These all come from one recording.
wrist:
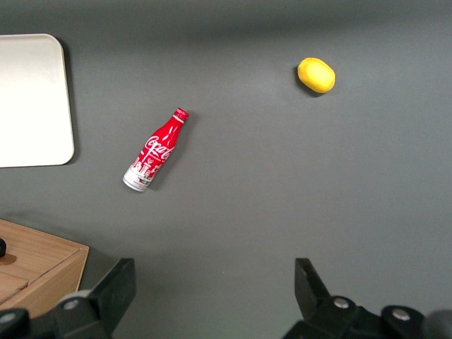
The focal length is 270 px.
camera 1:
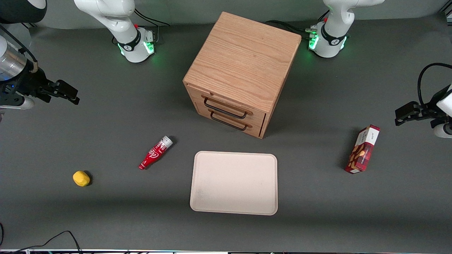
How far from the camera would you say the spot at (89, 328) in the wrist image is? The estimated depth of the spot at (89, 328) in the wrist image from the camera is 8.0 cm.
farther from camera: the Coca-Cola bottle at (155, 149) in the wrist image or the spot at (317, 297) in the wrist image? Comparing the spot at (317, 297) in the wrist image and the Coca-Cola bottle at (155, 149) in the wrist image, the more distant object is the Coca-Cola bottle at (155, 149) in the wrist image.
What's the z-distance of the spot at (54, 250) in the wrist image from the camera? Looking through the camera, the spot at (54, 250) in the wrist image is about 56.5 cm away.
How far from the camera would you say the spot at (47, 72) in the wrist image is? The depth of the spot at (47, 72) in the wrist image is 56.6 cm.
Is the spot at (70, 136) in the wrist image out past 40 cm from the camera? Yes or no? Yes
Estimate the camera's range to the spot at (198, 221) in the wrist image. The z-distance from the camera to the spot at (198, 221) in the wrist image is 61.4 cm.
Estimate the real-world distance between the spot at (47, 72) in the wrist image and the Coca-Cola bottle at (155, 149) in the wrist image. Going straight from the spot at (47, 72) in the wrist image to the Coca-Cola bottle at (155, 149) in the wrist image covers 28.6 cm.
